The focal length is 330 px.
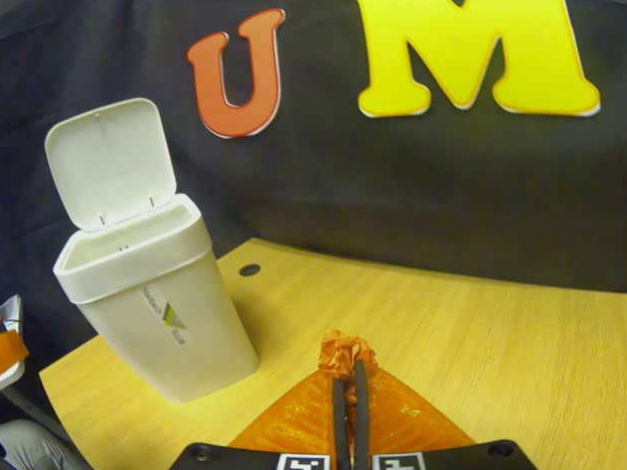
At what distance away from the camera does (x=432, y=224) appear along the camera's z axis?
0.528 meters

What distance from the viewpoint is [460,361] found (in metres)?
0.398

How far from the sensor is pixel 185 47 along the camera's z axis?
62.3 centimetres

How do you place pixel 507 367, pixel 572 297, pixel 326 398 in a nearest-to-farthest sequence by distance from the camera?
1. pixel 326 398
2. pixel 507 367
3. pixel 572 297

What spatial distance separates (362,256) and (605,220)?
489 mm

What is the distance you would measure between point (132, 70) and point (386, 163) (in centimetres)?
88.7

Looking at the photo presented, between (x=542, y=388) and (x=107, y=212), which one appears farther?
(x=107, y=212)

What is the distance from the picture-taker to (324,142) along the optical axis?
0.548 meters

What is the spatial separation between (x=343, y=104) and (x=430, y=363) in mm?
479

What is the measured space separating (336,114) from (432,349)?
1.496 ft

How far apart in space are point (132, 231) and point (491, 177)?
56.4 cm

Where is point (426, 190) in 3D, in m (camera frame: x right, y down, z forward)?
(0.180, -0.081, 0.488)

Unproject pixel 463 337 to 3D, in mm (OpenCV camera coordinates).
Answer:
(230, 185, 439)

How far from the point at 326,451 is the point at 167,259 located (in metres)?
0.302

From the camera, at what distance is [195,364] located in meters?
0.392

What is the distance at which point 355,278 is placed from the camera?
25.68 inches

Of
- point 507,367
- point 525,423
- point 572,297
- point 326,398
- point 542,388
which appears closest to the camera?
point 326,398

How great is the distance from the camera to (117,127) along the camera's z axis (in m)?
0.398

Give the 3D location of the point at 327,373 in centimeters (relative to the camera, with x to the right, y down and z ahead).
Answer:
(0.5, 6.8, 12.7)

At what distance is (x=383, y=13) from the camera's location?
35.7cm

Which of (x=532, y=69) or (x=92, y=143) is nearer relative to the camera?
(x=532, y=69)

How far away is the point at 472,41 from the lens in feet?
1.015

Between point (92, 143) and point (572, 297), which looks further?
point (572, 297)
